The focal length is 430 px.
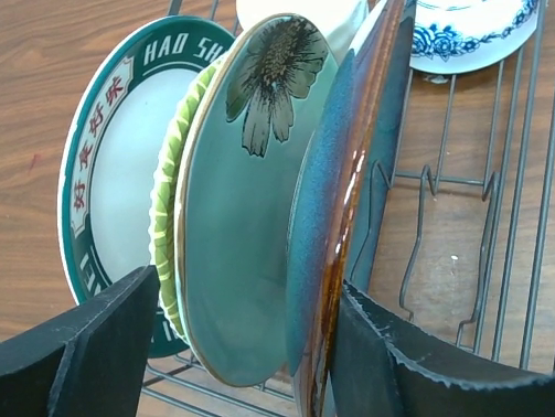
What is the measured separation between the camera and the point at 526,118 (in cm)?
31.6

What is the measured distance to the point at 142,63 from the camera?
0.23 m

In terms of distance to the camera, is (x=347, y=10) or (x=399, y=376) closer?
(x=399, y=376)

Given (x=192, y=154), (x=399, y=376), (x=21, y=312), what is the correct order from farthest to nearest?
(x=21, y=312) > (x=192, y=154) > (x=399, y=376)

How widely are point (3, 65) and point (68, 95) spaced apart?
12.7cm

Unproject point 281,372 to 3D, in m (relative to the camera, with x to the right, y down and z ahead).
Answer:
(0.003, 0.123, 0.321)

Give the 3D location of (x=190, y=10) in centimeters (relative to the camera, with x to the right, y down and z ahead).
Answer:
(-9.1, -20.6, 44.4)

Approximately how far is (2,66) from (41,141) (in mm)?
140

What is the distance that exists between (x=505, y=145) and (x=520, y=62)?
6.7 centimetres

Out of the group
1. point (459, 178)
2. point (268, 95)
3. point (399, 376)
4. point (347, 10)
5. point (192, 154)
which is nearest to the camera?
point (399, 376)

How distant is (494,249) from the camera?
0.30 m

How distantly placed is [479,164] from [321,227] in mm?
242

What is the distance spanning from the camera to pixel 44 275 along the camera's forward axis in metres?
0.41

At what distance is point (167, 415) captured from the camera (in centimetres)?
34.1

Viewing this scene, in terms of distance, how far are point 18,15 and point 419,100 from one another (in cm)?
50.5

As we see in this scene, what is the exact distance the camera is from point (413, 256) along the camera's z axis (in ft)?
1.03

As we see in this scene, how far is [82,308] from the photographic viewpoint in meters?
0.10

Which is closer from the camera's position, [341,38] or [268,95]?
[268,95]

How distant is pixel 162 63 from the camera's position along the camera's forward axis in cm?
23.8

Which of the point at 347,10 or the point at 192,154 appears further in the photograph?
the point at 347,10

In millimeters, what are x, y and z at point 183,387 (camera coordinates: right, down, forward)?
(-76, 145, 343)

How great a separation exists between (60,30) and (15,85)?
0.08 metres

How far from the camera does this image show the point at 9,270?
42.9 cm
